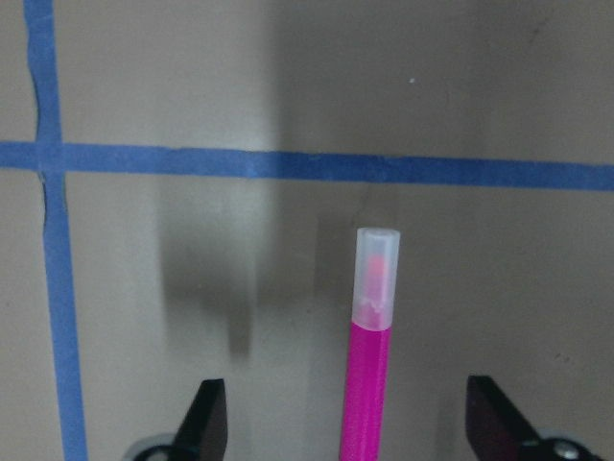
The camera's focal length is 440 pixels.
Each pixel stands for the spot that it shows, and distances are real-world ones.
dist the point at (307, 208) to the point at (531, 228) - 9 cm
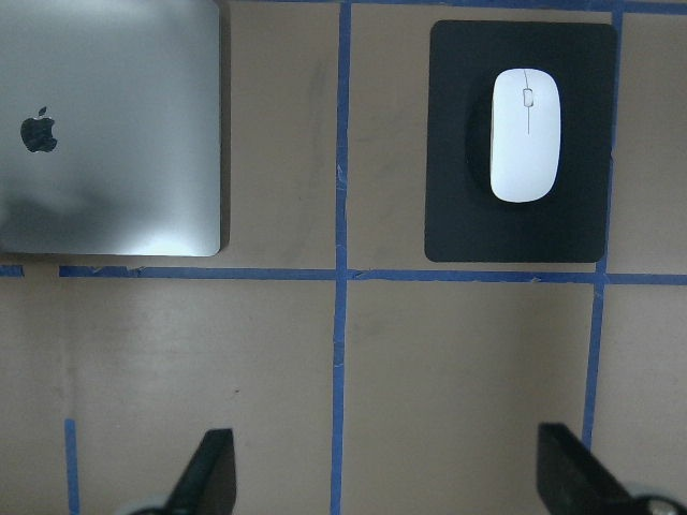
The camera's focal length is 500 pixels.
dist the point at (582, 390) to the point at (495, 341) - 10 cm
